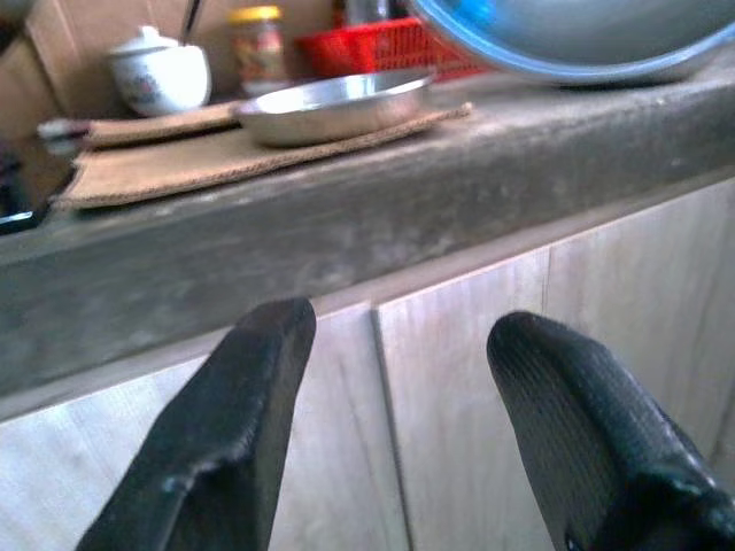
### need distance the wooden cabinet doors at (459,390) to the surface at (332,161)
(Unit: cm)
Around 21.7 cm, point to point.

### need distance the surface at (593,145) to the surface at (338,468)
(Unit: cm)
Around 31.9 cm, point to point.

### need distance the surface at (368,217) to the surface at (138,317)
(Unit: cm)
Around 14.8 cm, point to point.

